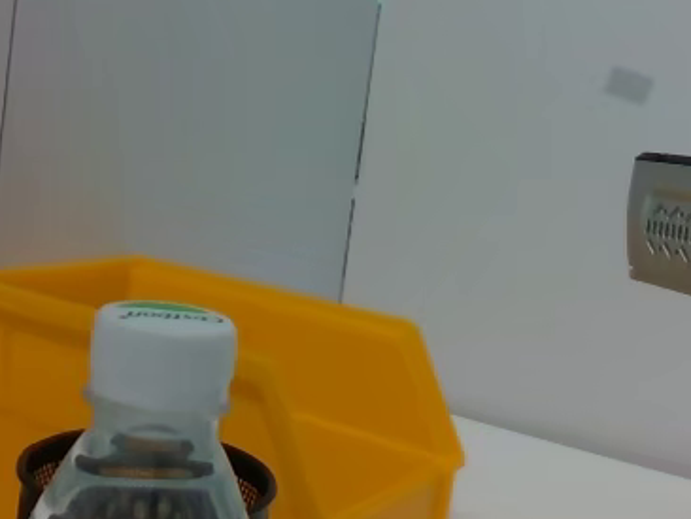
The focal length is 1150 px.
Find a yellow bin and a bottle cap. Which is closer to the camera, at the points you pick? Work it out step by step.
Yellow bin: pixel (337, 402), depth ≈ 59.4 cm
Bottle cap: pixel (159, 355), depth ≈ 23.5 cm
Depths: 23.5 < 59.4
Closer: bottle cap
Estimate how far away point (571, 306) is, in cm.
83.9
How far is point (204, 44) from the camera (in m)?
0.707
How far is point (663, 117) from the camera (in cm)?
80.4
